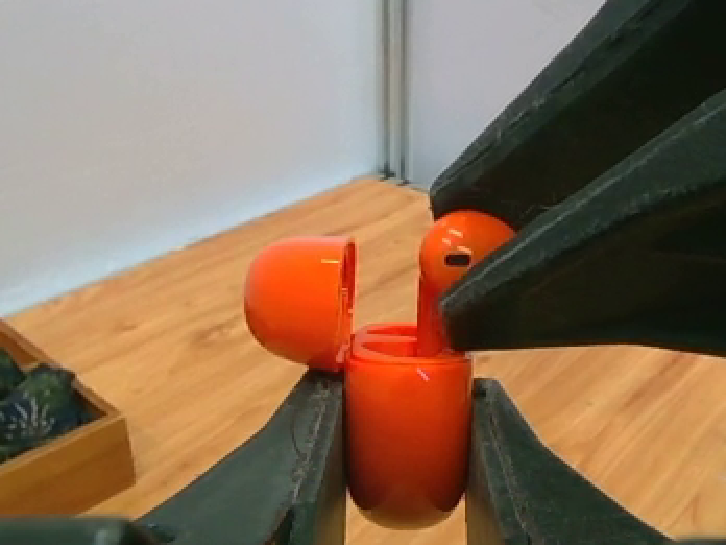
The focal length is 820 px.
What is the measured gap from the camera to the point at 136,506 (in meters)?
0.462

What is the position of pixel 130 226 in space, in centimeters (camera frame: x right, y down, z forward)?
(-21.8, -4.3, 78.1)

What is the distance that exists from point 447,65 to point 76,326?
53.2 centimetres

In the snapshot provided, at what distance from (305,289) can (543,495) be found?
51mm

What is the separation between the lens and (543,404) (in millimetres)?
543

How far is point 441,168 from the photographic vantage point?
1018 millimetres

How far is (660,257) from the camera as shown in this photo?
4.06 inches

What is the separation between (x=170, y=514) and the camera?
0.081 metres

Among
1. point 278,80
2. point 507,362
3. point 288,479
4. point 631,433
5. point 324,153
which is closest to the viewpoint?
point 288,479

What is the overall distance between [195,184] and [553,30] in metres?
0.408

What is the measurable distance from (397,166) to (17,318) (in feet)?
1.706

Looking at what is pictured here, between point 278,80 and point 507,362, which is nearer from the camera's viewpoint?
point 507,362

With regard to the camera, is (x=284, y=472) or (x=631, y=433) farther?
(x=631, y=433)

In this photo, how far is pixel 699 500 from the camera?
452 mm

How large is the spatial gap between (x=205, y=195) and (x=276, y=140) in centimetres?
10.9

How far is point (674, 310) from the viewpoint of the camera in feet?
0.372

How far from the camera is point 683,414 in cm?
52.7

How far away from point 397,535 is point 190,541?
0.384m

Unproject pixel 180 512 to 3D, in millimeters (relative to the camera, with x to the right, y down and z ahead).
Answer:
(-18, 24, 82)

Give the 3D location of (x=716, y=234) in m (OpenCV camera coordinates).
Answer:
(0.043, -0.005, 0.096)

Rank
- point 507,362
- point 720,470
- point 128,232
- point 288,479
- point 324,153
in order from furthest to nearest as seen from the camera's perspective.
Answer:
point 324,153
point 128,232
point 507,362
point 720,470
point 288,479

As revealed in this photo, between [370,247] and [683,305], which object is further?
[370,247]

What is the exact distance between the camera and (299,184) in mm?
944
